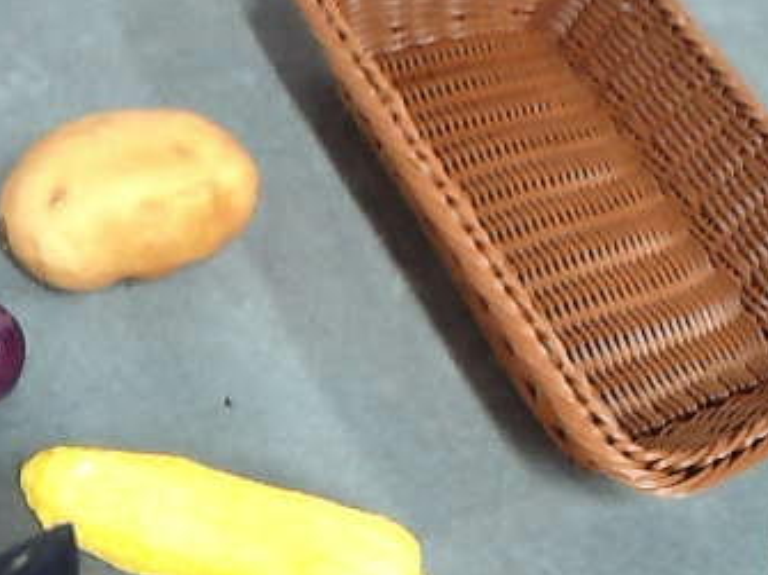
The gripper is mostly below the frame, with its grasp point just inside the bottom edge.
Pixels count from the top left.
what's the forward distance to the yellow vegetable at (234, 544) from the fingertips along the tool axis 165 millimetres from the fingertips.
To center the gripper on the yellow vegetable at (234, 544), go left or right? It's left for the yellow vegetable at (234, 544).
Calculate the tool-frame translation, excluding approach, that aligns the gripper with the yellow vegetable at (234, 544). The gripper should go 61 millimetres left and 99 millimetres down.
